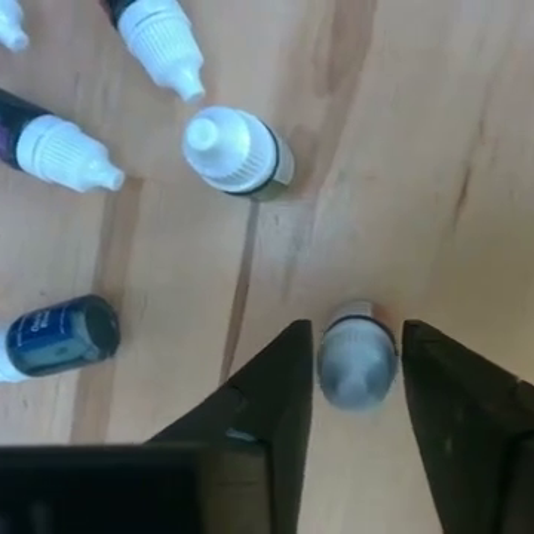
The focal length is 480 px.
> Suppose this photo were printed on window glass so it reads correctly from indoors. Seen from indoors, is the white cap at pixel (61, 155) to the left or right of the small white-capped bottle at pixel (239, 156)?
left
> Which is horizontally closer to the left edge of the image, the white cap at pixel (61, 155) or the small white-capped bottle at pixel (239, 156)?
the white cap
